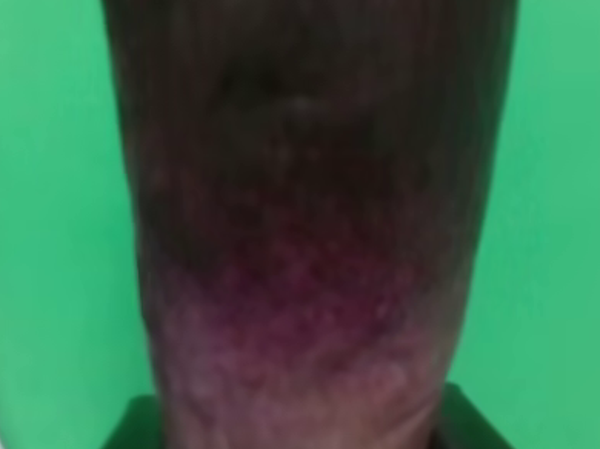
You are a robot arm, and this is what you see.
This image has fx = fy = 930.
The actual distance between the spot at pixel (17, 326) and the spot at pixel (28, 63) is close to 3.7 inches.
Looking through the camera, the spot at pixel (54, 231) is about 12.8 inches away.
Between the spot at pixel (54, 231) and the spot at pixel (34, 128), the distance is 1.4 inches.
